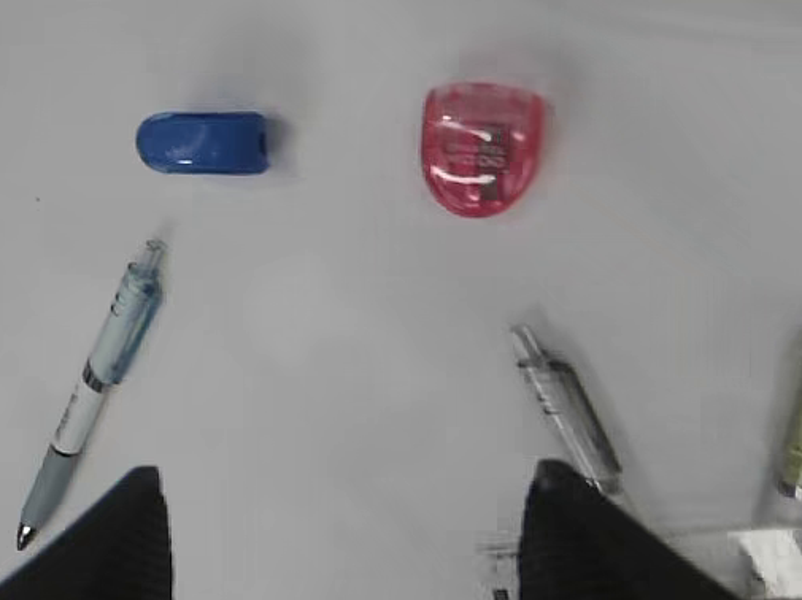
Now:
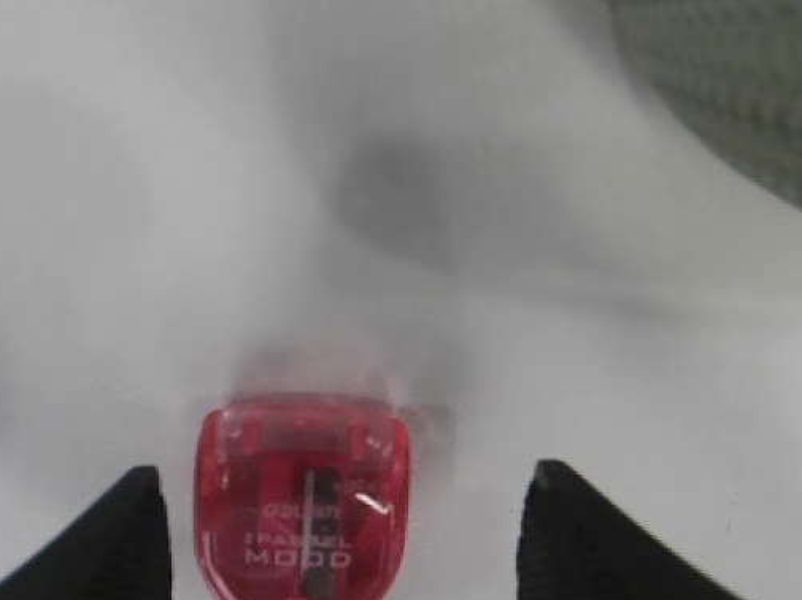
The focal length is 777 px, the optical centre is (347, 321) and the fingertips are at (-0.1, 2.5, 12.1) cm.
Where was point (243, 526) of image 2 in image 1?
[447, 146]
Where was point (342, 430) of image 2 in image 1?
[505, 97]
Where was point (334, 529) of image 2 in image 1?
[497, 153]
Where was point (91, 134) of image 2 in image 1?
out of view
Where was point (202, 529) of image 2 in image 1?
[424, 148]
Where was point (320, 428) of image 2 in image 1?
[493, 96]
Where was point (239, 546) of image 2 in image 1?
[443, 158]
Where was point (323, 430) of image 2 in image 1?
[494, 97]
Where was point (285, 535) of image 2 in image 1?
[470, 154]
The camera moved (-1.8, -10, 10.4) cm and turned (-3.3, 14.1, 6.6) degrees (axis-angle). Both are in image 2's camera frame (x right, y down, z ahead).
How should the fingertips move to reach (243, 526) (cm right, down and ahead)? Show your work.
In image 1: (447, 146)
Lens distortion: small
Corrected for the turn = (447, 146) rotated by (3.3, -14.1, -6.6) degrees = (231, 98)
Shift in y = 98 - 526 = -428 px
Pixels from centre = 98 - 321 = -223 px
Depth = (focal length × move down - pixels from centre × move ahead) / shift = (777 × (-10) - (-223) × 10.4) / (-428) = (-7770 - (-2319.2)) / (-428) = -5450.8 / (-428) = 12.7 cm
Right of the camera = (x - centre x) × depth / focal length = (243 - 347) × 12.7 / 777 = -1.7 cm
Down from the camera = (y - centre y) × depth / focal length = (526 - 321) × 12.7 / 777 = 3.4 cm
Offset = (right, down, depth) - fingertips = (-1.7, 3.4, 12.7) - (-0.1, 2.5, 12.1) = (-1.6, 0.9, 0.6) cm
Between the fingers? yes
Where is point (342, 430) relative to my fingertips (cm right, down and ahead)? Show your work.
In image 1: (505, 97)
Lens distortion: small
Corrected for the turn = (505, 97) rotated by (3.3, -14.1, -6.6) degrees = (284, 46)
Shift in y = 46 - 430 = -384 px
Pixels from centre = 46 - 321 = -275 px
Depth = (focal length × move down - pixels from centre × move ahead) / shift = (777 × (-10) - (-275) × 10.4) / (-384) = (-7770 - (-2860)) / (-384) = -4910 / (-384) = 12.8 cm
Right of the camera = (x - centre x) × depth / focal length = (342 - 347) × 12.8 / 777 = -0.1 cm
Down from the camera = (y - centre y) × depth / focal length = (430 - 321) × 12.8 / 777 = 1.8 cm
Offset = (right, down, depth) - fingertips = (-0.1, 1.8, 12.8) - (-0.1, 2.5, 12.1) = (0.0, -0.7, 0.7) cm
Between the fingers? maybe
